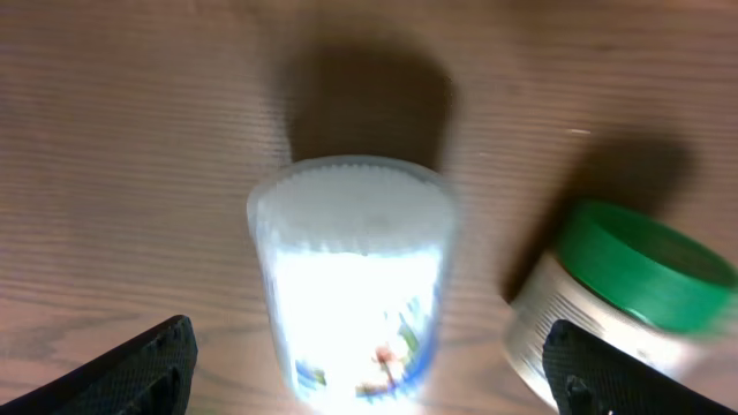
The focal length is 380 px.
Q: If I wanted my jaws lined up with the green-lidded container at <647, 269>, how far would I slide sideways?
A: Right: 0.100 m.
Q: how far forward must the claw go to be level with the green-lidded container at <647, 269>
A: 0.040 m.
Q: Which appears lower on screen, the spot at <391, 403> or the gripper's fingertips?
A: The spot at <391, 403>.
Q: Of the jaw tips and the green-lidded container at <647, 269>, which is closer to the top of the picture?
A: The green-lidded container at <647, 269>.
